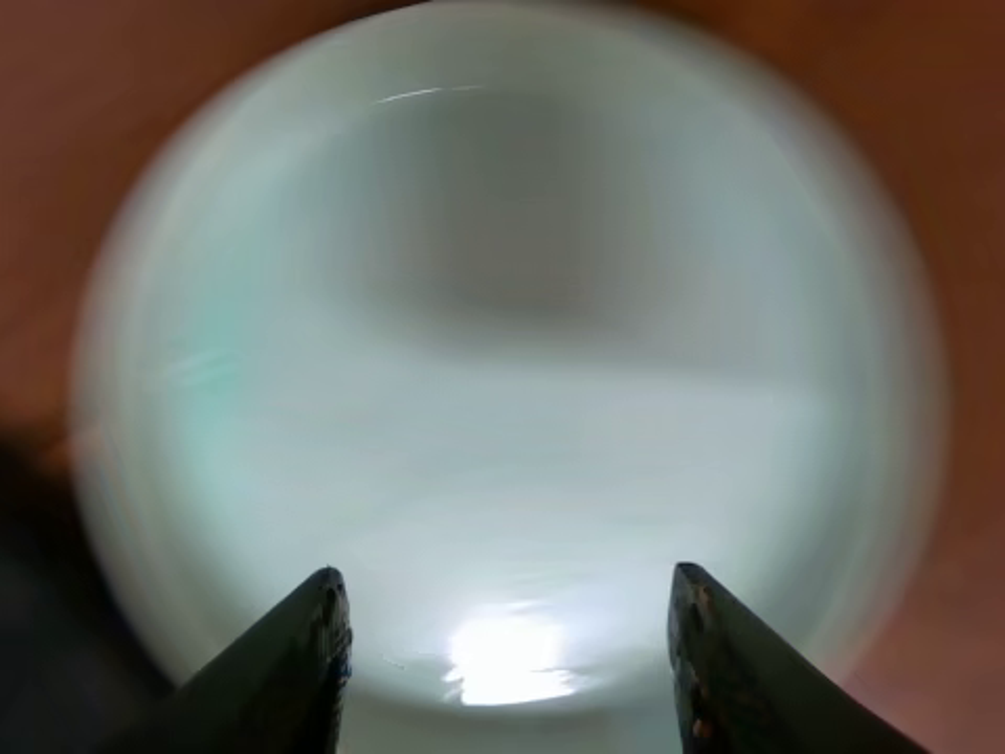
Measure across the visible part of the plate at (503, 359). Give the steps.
True size: about 23.1 cm
Edge pixels: (78, 377), (941, 377)
Size in pixels = 941 - 78 = 863 px
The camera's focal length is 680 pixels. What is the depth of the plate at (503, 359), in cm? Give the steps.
Distance from the camera = focal length * true size / size in pixels = 680 * 23.1 / 863 = 18.2 cm
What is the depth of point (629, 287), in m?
0.169
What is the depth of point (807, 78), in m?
0.165
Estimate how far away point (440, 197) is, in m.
0.169
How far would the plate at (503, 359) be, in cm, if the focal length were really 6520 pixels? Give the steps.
Distance from the camera = focal length * true size / size in pixels = 6520 * 23.1 / 863 = 174.5 cm
